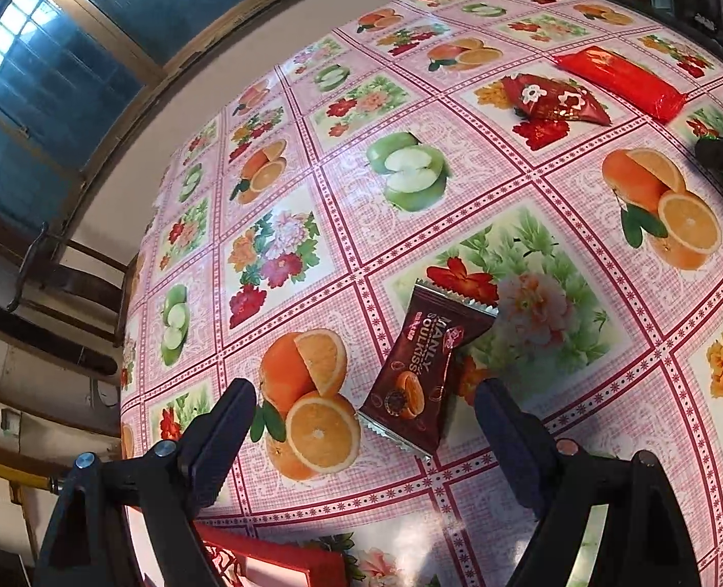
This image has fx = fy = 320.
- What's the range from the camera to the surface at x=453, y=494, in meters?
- 0.112m or so.
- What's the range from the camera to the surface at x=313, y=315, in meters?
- Looks like 0.185m.
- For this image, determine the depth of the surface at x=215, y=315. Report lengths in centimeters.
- The surface at x=215, y=315 sits about 23.0cm away.
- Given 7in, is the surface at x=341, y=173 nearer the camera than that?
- No.
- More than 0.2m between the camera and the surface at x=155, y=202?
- Yes.
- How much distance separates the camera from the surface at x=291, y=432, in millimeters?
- Somewhere near 159mm.
